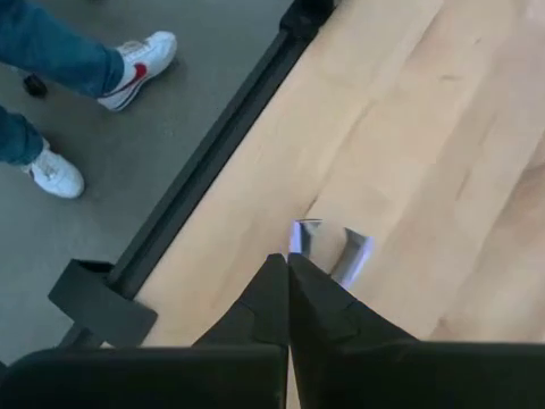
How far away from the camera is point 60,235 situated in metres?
1.06

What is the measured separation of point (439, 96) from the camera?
0.23 m

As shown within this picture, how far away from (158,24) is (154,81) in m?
0.20

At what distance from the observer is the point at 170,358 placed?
3.4 cm

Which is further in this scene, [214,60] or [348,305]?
[214,60]

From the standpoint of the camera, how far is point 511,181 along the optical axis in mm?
222

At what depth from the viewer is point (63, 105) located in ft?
3.70

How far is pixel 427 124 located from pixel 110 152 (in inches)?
41.67

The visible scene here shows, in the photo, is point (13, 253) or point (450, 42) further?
point (13, 253)

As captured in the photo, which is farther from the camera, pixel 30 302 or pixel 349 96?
pixel 30 302

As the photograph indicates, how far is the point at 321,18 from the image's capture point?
0.24 metres

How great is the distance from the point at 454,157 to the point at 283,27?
5.24 inches

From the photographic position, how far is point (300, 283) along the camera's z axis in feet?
0.27

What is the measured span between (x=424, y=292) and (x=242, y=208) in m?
0.11

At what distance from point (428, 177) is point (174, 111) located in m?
1.02

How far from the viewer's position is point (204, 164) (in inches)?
8.73

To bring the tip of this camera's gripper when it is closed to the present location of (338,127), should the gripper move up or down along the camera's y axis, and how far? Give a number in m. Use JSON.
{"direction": "up", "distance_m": 0.066}

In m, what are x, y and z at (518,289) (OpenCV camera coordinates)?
(0.136, 0.047, 0.211)

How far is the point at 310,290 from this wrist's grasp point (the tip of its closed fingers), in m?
0.03

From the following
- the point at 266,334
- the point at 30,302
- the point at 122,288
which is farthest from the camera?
the point at 30,302

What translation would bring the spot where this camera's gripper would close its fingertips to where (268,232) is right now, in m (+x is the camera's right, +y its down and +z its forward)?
(-0.007, -0.003, 0.105)

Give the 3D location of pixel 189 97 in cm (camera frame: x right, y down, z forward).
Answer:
(-26.0, -33.2, 113.0)

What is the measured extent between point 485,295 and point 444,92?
0.12 metres

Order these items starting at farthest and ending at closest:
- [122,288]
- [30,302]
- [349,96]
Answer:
[30,302] → [349,96] → [122,288]

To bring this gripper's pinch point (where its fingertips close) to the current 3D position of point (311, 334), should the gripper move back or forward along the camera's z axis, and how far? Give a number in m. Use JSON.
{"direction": "back", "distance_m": 0.035}

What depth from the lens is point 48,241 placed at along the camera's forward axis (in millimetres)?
1053

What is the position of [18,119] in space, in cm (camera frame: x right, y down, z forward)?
(-66.6, -22.2, 92.5)
